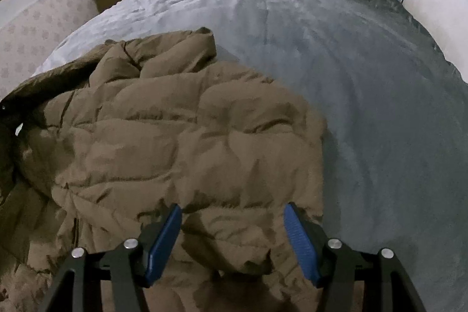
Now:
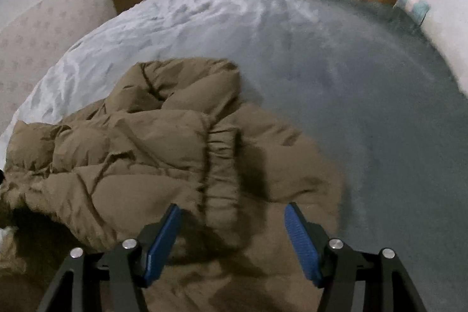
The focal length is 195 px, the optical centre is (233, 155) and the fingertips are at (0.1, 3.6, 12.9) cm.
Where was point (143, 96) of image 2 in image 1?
[124, 65]
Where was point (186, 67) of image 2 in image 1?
[163, 39]
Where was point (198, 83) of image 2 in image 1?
[173, 47]
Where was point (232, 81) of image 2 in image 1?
[206, 42]
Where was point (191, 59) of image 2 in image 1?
[169, 33]
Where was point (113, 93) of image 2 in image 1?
[96, 68]
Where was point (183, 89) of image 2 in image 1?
[160, 54]
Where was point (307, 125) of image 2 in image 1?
[282, 79]
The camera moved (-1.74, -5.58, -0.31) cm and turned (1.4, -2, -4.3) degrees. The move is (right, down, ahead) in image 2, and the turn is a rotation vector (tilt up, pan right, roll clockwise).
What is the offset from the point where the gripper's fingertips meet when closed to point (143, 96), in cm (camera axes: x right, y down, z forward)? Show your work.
In image 1: (124, 65)
Lens distortion: too large to triangulate
Estimated depth ≈ 24.6 cm
Right of the camera ≈ -12.7 cm
Down from the camera ≈ -8.3 cm
Offset = (right, down, depth) - fingertips = (-12.7, -8.3, 24.6) - (0.1, 3.6, 12.9) = (-12.8, -11.9, 11.7) cm
Between the fingers? no
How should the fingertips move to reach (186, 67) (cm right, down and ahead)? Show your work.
In image 1: (163, 39)
Lens distortion: too large to triangulate
Estimated depth ≈ 28.2 cm
Right of the camera ≈ -7.5 cm
Down from the camera ≈ -14.0 cm
Offset = (right, down, depth) - fingertips = (-7.5, -14.0, 28.2) - (0.1, 3.6, 12.9) = (-7.6, -17.6, 15.3) cm
Between the fingers? no
